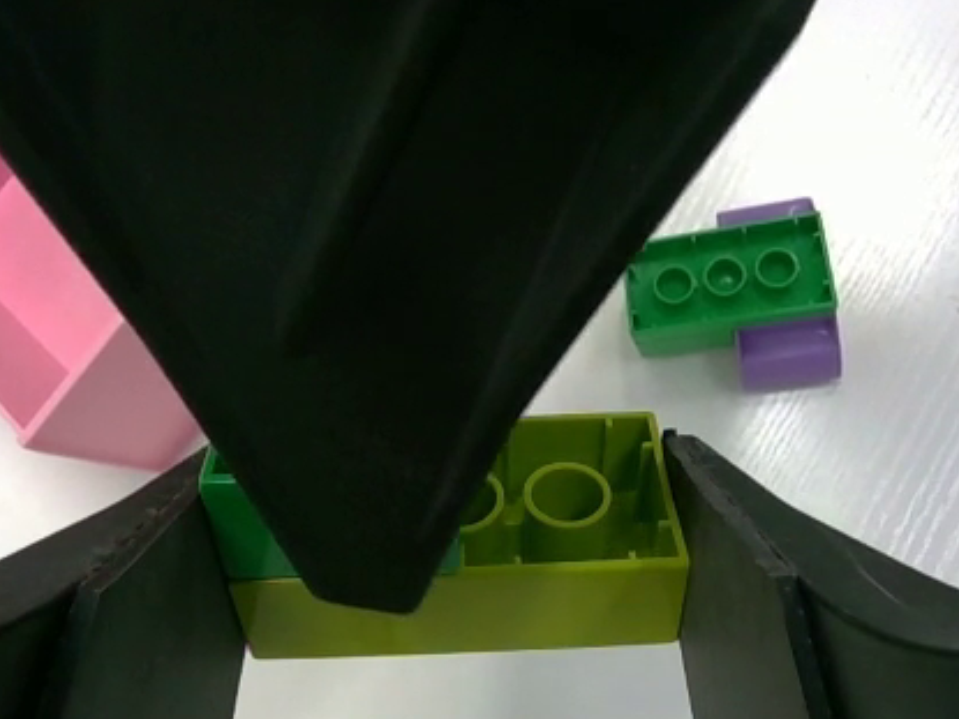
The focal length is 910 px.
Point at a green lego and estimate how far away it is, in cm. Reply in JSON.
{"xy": [710, 285], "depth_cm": 28.5}
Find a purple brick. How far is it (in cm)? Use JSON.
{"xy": [798, 354], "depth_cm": 28.4}
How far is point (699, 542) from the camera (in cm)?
12.2
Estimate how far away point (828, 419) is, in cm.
29.3
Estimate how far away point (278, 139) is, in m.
0.071
